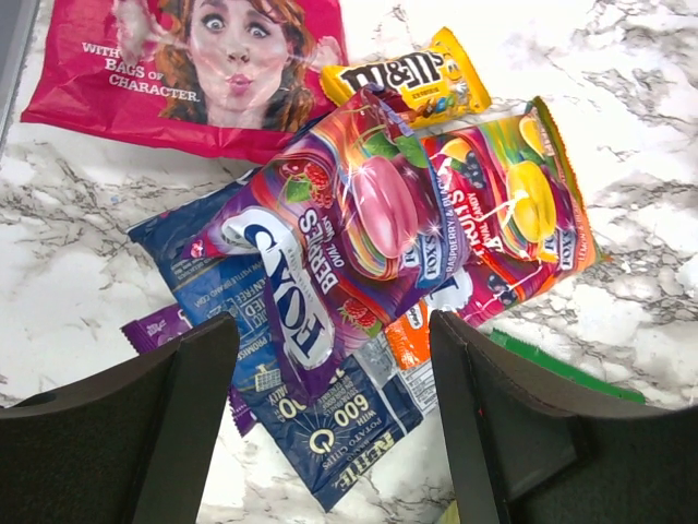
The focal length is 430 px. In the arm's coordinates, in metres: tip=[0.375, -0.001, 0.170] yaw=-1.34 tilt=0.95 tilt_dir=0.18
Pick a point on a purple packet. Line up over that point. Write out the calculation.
Purple packet: pixel (317, 274)
Where the gripper would land: (328, 314)
Offset right in the picture ≈ -0.005 m
Offset up in the picture ≈ 0.020 m
Picture right, in the arm's axes = (cos(yaw), sin(yaw)) = (cos(-1.34), sin(-1.34)) = (0.229, -0.973)
Picture up, in the arm's axes = (-sin(yaw), cos(yaw)) = (0.973, 0.229)
Move = offset right * picture right + offset up * picture up = -0.005 * (0.229, -0.973) + 0.020 * (0.973, 0.229) = (0.018, 0.009) m
Target = tip + move = (0.375, -0.001) + (0.018, 0.009) = (0.393, 0.008) m
Distance to move = sqrt(0.018^2 + 0.009^2) = 0.02012 m
Lined up before the move (within 0.02 m)? 0.02012 >= 0.02, so no
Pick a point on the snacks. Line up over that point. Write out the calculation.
Snacks: pixel (360, 229)
Where the gripper would land: (328, 314)
Offset right in the picture ≈ 0.016 m
Offset up in the picture ≈ 0.041 m
Picture right, in the arm's axes = (cos(yaw), sin(yaw)) = (cos(-1.34), sin(-1.34)) = (0.229, -0.973)
Picture up, in the arm's axes = (-sin(yaw), cos(yaw)) = (0.973, 0.229)
Move = offset right * picture right + offset up * picture up = 0.016 * (0.229, -0.973) + 0.041 * (0.973, 0.229) = (0.044, -0.006) m
Target = tip + move = (0.375, -0.001) + (0.044, -0.006) = (0.419, -0.007) m
Distance to move = sqrt(0.044^2 + (-0.006)^2) = 0.044 m
Lined up before the move (within 0.02 m)? 0.044 >= 0.02, so no
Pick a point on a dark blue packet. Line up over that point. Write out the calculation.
Dark blue packet: pixel (339, 438)
Where the gripper would land: (328, 314)
Offset right in the picture ≈ 0.007 m
Offset up in the picture ≈ -0.075 m
Picture right, in the arm's axes = (cos(yaw), sin(yaw)) = (cos(-1.34), sin(-1.34)) = (0.229, -0.973)
Picture up, in the arm's axes = (-sin(yaw), cos(yaw)) = (0.973, 0.229)
Move = offset right * picture right + offset up * picture up = 0.007 * (0.229, -0.973) + (-0.075) * (0.973, 0.229) = (-0.071, -0.024) m
Target = tip + move = (0.375, -0.001) + (-0.071, -0.024) = (0.304, -0.025) m
Distance to move = sqrt((-0.071)^2 + (-0.024)^2) = 0.075 m
Lined up before the move (within 0.02 m)? 0.075 >= 0.02, so no
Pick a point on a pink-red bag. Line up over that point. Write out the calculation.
Pink-red bag: pixel (121, 98)
Where the gripper would land: (328, 314)
Offset right in the picture ≈ -0.110 m
Offset up in the picture ≈ 0.115 m
Picture right, in the arm's axes = (cos(yaw), sin(yaw)) = (cos(-1.34), sin(-1.34)) = (0.229, -0.973)
Picture up, in the arm's axes = (-sin(yaw), cos(yaw)) = (0.973, 0.229)
Move = offset right * picture right + offset up * picture up = -0.110 * (0.229, -0.973) + 0.115 * (0.973, 0.229) = (0.087, 0.133) m
Target = tip + move = (0.375, -0.001) + (0.087, 0.133) = (0.462, 0.132) m
Distance to move = sqrt(0.087^2 + 0.133^2) = 0.159 m
Lined up before the move (within 0.02 m)? 0.159 >= 0.02, so no
